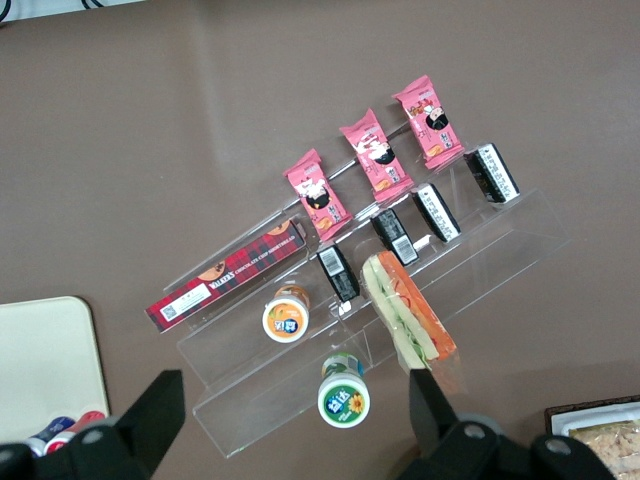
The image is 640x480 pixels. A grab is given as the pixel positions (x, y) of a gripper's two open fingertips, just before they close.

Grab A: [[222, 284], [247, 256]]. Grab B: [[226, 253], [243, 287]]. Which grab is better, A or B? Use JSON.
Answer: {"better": "B", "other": "too_narrow"}

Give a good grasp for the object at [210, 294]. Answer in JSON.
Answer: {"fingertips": [[218, 255], [241, 292]]}

